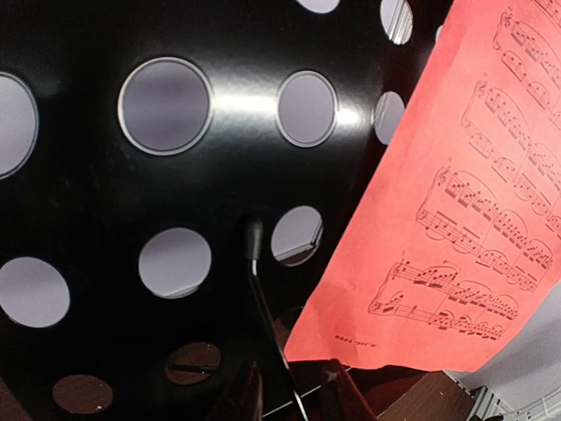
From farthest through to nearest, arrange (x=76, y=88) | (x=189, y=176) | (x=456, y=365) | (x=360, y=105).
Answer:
(x=456, y=365) → (x=360, y=105) → (x=189, y=176) → (x=76, y=88)

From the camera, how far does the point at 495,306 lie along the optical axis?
0.155 m

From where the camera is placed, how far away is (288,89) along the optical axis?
0.077m

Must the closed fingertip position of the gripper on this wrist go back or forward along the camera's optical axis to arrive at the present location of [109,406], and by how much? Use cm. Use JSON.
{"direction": "back", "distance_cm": 1.9}

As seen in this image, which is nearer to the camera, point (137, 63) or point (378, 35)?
point (137, 63)

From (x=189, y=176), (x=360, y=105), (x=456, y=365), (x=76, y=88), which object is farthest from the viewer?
(x=456, y=365)

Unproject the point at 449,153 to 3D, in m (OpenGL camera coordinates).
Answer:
(0.069, 0.028, -0.112)

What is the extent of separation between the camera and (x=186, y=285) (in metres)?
0.079

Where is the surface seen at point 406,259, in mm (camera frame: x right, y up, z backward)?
(51, -17, -120)

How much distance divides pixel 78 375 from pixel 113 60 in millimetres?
86

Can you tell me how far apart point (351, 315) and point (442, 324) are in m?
0.066

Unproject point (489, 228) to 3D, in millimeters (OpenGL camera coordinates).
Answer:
(106, -5, -131)

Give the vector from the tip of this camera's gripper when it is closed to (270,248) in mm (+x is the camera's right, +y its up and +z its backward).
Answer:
(-7, 44, 0)

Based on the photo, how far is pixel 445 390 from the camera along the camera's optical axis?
0.616m

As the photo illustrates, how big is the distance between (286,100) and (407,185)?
0.061 meters

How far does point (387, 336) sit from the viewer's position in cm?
13.5

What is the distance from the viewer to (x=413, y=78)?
10.5 cm

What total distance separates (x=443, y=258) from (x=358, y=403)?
8.9 cm

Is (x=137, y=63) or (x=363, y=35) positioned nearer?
(x=137, y=63)

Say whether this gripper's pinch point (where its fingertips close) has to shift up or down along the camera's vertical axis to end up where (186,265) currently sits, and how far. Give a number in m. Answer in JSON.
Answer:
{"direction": "up", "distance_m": 0.040}

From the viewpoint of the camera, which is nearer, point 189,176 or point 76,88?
point 76,88

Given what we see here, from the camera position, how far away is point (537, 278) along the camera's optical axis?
156 millimetres

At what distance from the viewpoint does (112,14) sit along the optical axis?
0.045 m

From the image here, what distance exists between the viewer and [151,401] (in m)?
0.084

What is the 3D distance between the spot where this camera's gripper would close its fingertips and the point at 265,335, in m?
0.018

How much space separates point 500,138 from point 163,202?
0.147 metres

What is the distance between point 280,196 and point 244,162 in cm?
1.6
